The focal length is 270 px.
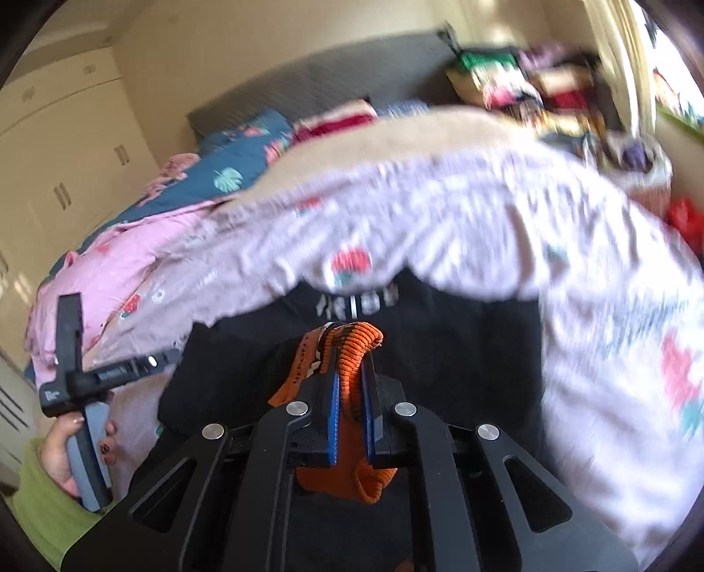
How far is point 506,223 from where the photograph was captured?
0.339 meters

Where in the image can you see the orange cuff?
(352, 339)

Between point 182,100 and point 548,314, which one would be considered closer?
point 548,314

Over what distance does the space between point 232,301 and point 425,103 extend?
177.1cm

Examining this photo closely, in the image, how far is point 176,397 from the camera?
0.244 m

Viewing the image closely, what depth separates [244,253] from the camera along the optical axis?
480mm

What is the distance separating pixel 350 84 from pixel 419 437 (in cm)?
199.1

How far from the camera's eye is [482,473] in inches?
1.98

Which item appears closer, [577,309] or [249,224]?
[577,309]

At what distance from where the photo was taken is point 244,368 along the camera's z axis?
259 mm

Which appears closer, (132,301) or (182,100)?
(132,301)

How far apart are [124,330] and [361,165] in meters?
0.768

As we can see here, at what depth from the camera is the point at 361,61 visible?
4.422 feet

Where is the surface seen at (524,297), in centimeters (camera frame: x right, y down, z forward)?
(18.2, 0.9, 24.1)

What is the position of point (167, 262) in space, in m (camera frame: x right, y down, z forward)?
(-0.479, -0.070, 0.590)

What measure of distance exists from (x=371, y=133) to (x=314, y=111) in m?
0.799

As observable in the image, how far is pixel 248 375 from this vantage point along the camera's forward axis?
0.822ft

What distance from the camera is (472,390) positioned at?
0.187 metres
